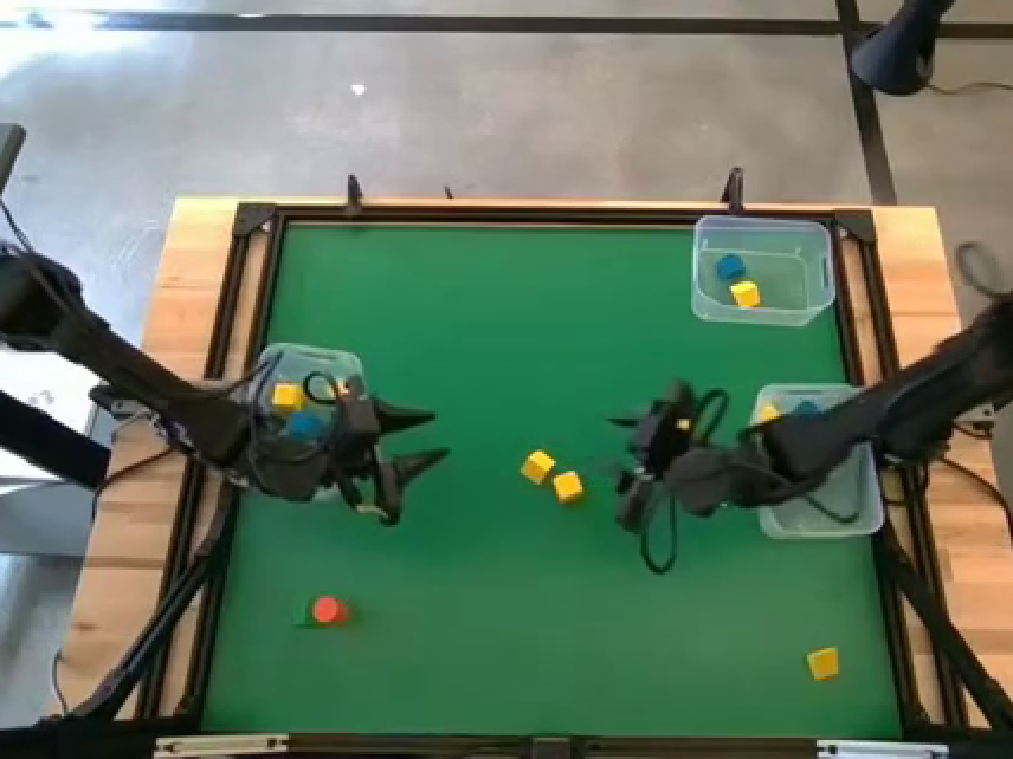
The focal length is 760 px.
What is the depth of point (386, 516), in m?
0.817
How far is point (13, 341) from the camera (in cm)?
70.7
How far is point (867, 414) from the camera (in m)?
0.724
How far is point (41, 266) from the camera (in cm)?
73.9
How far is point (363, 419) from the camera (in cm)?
81.3
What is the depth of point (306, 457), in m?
0.760
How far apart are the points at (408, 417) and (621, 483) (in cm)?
26.5
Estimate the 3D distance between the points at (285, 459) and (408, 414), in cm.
18.3
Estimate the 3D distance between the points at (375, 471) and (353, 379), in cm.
11.5
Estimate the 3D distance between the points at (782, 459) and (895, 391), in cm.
12.9
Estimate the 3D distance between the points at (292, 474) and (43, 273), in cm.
31.0
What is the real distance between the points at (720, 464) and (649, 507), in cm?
14.1
